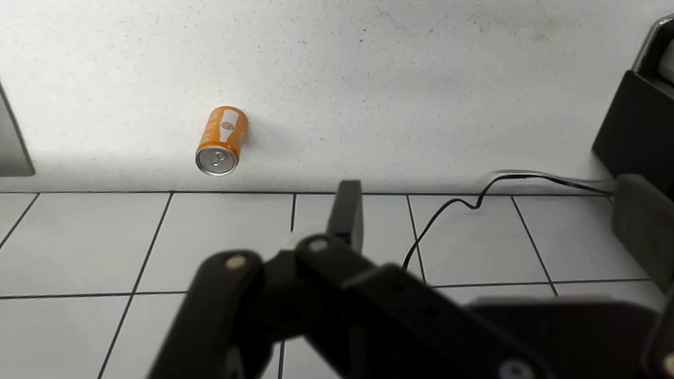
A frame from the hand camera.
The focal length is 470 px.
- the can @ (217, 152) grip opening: 5.5 centimetres.
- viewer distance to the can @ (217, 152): 63.4 centimetres.
